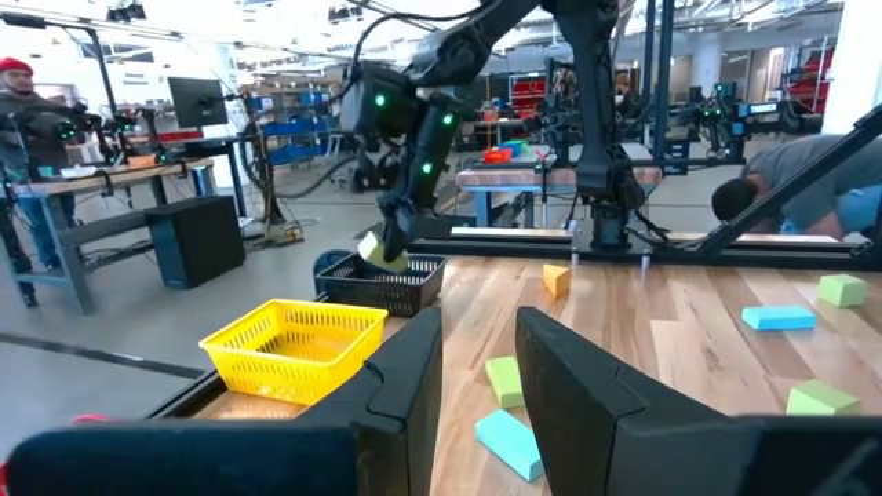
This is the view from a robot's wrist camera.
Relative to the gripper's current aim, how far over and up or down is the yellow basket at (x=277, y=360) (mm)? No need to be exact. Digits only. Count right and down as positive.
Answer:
(-158, 169)
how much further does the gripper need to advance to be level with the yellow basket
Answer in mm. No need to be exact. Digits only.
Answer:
241
